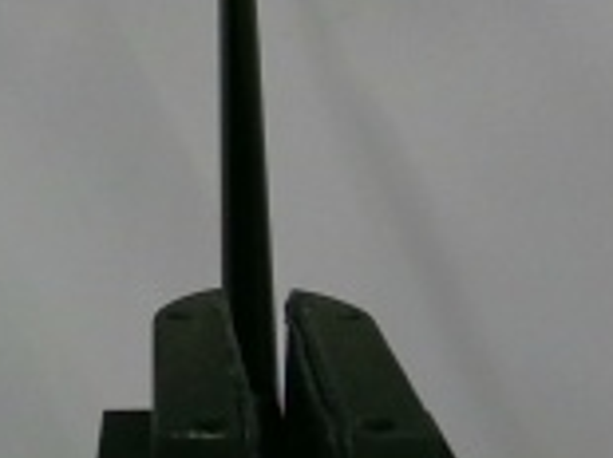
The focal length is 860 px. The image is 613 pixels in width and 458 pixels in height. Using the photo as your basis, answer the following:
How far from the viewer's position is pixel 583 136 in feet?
0.83

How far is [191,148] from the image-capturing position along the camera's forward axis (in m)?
0.23

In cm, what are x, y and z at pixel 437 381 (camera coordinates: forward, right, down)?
(22.0, 3.2, 3.9)

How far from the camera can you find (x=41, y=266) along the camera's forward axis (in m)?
0.21

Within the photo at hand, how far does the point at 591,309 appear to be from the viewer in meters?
0.24

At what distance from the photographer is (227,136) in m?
0.13

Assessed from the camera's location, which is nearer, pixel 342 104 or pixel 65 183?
pixel 65 183

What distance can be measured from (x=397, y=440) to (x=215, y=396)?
0.02 meters

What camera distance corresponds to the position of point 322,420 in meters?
0.08

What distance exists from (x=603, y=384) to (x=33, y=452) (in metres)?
0.14

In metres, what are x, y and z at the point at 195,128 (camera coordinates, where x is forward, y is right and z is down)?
(0.229, -0.030, -0.026)

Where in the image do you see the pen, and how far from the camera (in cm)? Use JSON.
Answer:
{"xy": [247, 175], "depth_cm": 11.7}

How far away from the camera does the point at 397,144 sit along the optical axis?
24.0 cm

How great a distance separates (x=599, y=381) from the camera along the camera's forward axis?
0.753 ft

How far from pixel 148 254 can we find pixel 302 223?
0.04 metres

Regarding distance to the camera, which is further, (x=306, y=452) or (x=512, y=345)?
(x=512, y=345)

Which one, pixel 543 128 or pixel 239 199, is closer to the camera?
pixel 239 199

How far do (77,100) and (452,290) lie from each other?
0.11 metres
